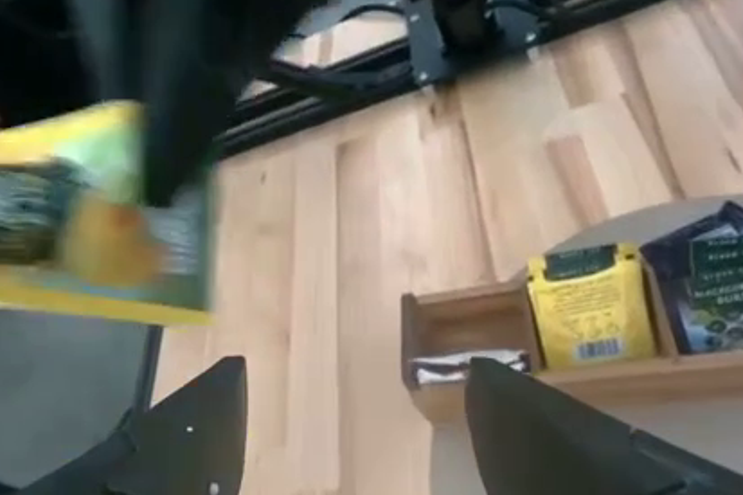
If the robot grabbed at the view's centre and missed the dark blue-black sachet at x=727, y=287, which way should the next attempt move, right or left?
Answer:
Right
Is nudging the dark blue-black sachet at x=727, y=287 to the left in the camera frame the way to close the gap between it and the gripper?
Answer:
Yes
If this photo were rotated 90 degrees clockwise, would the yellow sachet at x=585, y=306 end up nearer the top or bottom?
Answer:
Bottom
